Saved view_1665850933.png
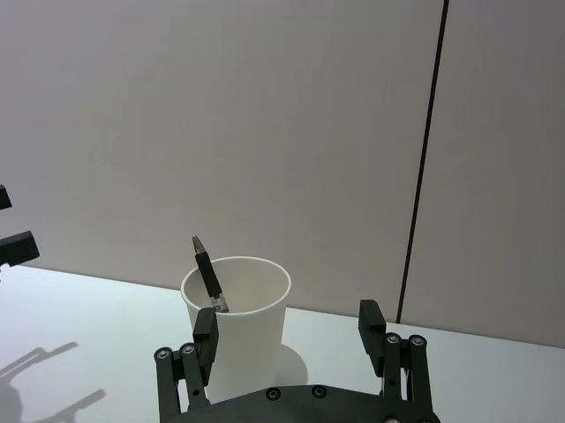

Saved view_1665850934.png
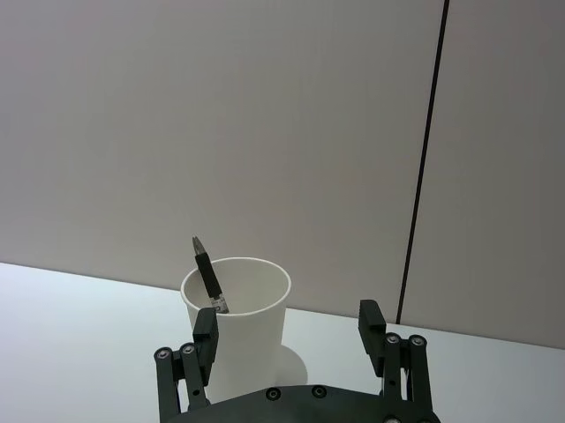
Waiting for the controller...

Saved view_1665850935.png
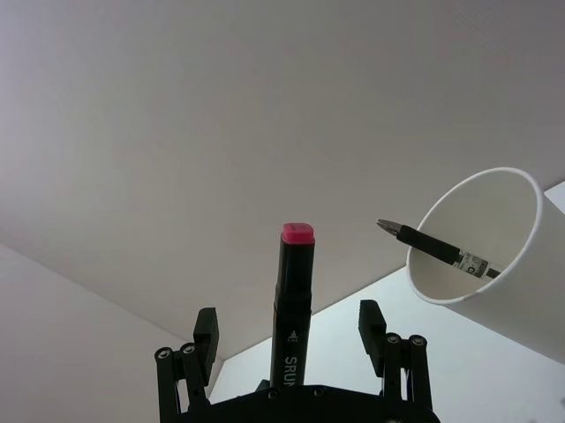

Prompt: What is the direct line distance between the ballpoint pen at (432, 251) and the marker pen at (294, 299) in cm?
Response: 12.3 cm

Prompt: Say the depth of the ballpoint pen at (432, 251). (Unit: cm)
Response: 22.4 cm

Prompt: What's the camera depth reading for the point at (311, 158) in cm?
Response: 36.3 cm

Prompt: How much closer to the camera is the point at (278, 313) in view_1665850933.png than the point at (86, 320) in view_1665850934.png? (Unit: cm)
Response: 16.7 cm

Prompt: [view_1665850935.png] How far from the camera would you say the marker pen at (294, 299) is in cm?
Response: 14.4 cm

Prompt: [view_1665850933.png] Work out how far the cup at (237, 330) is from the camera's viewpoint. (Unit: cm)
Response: 24.8 cm

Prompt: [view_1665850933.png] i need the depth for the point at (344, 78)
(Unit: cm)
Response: 33.4 cm

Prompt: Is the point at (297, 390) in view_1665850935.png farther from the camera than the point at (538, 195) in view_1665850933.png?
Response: No

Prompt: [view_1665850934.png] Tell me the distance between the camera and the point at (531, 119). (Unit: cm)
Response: 30.6 cm

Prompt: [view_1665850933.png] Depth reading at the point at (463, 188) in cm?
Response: 34.2 cm

